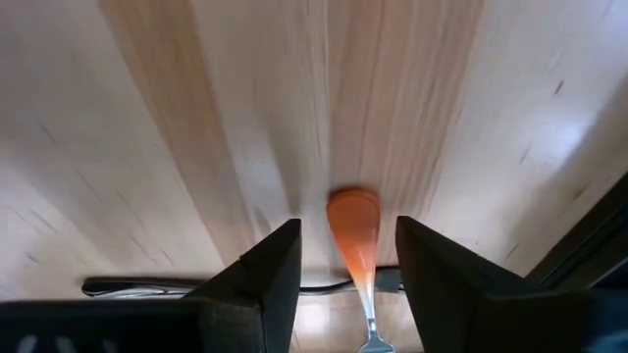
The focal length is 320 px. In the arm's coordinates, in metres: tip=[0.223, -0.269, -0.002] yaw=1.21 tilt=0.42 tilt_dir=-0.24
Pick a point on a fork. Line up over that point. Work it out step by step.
Fork: at (356, 235)
Where the gripper would land: (350, 229)
Offset right in the image ~ 0.002 m
Offset up in the image ~ -0.002 m
Image right, in the arm's axes = (cos(yaw), sin(yaw)) = (cos(1.21), sin(1.21)) = (0.353, 0.936)
Image up, in the arm's axes = (-sin(yaw), cos(yaw)) = (-0.936, 0.353)
Move = offset right * image right + offset up * image up = 0.002 * (0.353, 0.936) + (-0.002) * (-0.936, 0.353) = (0.003, 0.001) m
New position = tip + move = (0.223, -0.269) + (0.003, 0.001) = (0.226, -0.268) m
Length of the move = sqrt(0.003**2 + 0.001**2) = 0.003 m
Lined up already (within 0.02 m)? 0.003 < 0.02, so yes
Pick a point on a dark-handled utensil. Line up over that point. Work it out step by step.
Dark-handled utensil: at (147, 286)
Where the gripper would land: (350, 229)
Offset right in the image ~ -0.090 m
Offset up in the image ~ -0.049 m
Image right, in the arm's axes = (cos(yaw), sin(yaw)) = (cos(1.21), sin(1.21)) = (0.353, 0.936)
Image up, in the arm's axes = (-sin(yaw), cos(yaw)) = (-0.936, 0.353)
Move = offset right * image right + offset up * image up = -0.090 * (0.353, 0.936) + (-0.049) * (-0.936, 0.353) = (0.014, -0.102) m
New position = tip + move = (0.223, -0.269) + (0.014, -0.102) = (0.237, -0.371) m
Length of the move = sqrt(0.014**2 + (-0.102)**2) = 0.103 m
Lined up already (within 0.02 m)? 0.103 >= 0.02, so no
